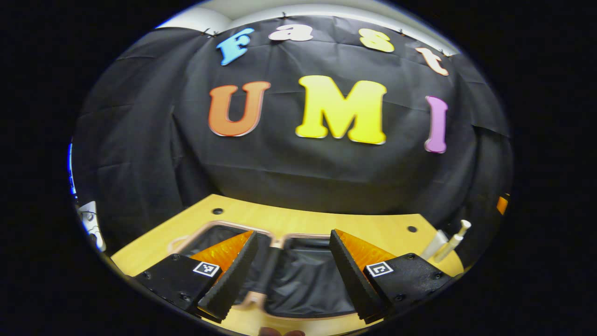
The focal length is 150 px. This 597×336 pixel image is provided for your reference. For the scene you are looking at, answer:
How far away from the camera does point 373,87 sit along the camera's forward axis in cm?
45.4

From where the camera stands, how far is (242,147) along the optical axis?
0.59 metres

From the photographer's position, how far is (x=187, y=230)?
1.140 ft

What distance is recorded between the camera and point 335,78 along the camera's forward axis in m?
0.47

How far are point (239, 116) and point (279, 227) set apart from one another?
0.53 m

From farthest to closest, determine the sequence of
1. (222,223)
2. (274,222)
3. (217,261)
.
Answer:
(274,222) > (222,223) > (217,261)

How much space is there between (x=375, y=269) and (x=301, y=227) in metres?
0.47

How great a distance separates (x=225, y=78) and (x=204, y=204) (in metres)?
0.68

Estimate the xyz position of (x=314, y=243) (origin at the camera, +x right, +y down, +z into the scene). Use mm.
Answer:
(44, 232, 360)

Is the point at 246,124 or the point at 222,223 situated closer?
the point at 222,223

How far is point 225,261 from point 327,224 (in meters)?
0.50

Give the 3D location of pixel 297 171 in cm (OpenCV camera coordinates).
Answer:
(-0.3, 1.2, 57.6)

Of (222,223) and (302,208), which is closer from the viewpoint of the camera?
(222,223)

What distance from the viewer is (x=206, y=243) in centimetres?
28.0

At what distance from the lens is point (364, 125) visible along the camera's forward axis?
496 mm

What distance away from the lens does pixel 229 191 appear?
64.2 cm

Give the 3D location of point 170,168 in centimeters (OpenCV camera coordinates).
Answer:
(-59.9, -0.6, 50.3)

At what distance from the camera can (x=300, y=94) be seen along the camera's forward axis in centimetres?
50.9

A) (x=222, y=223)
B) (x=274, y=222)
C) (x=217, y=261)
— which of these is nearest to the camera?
(x=217, y=261)

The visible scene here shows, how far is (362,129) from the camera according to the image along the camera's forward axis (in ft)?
1.65

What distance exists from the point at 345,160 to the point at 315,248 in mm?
367

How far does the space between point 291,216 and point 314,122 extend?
0.42m
